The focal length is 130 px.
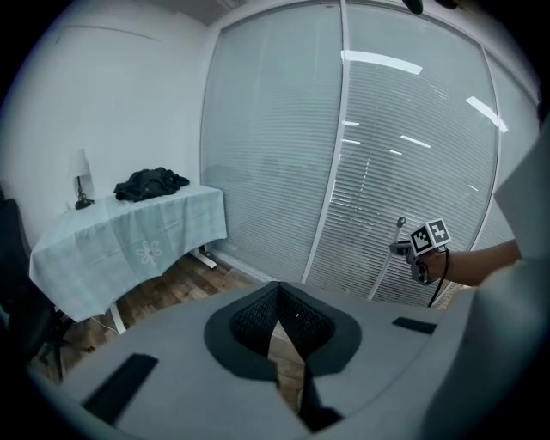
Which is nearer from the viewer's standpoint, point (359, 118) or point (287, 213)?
point (359, 118)

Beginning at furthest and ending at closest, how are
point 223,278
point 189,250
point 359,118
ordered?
point 223,278 → point 189,250 → point 359,118

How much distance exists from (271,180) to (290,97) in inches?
19.83

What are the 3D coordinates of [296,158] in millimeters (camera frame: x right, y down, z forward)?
(109, -333, 684)

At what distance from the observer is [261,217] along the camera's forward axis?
2.998 feet

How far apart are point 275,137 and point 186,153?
93.7cm

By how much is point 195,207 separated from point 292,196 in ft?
2.128

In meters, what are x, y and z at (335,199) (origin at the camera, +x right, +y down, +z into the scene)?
(0.322, -0.100, 0.668)

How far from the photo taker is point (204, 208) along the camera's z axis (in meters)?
0.866

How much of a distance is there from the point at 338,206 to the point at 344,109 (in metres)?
0.513

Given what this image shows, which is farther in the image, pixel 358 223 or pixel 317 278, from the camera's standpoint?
pixel 317 278

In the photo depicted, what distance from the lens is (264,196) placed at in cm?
84.8

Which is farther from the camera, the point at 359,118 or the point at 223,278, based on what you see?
the point at 223,278

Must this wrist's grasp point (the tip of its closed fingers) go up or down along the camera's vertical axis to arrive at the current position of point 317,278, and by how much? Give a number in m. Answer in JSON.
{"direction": "down", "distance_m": 0.396}

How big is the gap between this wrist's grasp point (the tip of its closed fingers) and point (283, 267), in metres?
0.938

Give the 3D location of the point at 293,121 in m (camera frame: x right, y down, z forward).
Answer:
(0.094, -0.534, 0.618)

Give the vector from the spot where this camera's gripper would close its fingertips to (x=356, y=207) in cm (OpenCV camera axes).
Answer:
(42.0, -11.0, 52.3)

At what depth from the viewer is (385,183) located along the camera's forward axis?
52.9 centimetres

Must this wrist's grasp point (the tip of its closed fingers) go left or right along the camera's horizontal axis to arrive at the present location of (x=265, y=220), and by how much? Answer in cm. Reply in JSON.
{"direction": "left", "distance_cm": 8.8}

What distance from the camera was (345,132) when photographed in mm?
535

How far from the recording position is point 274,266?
101.9 centimetres

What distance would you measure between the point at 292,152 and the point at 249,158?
0.294m

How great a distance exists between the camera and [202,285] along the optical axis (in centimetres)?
95.1

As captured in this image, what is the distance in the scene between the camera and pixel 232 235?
3.664ft

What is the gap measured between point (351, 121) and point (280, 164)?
44.9 centimetres

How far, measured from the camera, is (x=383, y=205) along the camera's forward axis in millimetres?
564

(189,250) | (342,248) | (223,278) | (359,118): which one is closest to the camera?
(359,118)
